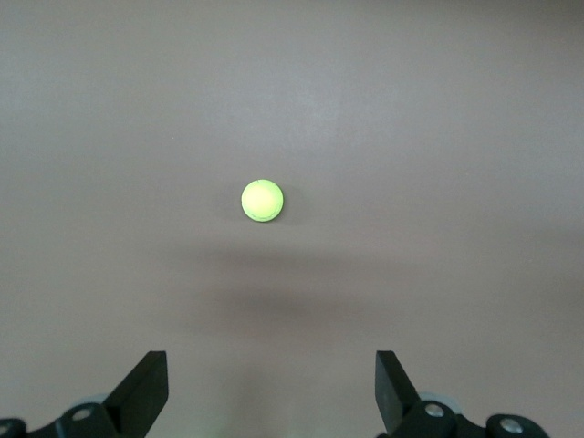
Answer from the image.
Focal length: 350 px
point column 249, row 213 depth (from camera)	56.5 cm.
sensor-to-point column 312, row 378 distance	64.0 cm.
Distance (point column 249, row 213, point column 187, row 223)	11.8 cm.
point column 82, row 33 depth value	55.9 cm.
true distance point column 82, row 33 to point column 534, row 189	77.4 cm.
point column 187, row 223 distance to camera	60.3 cm.
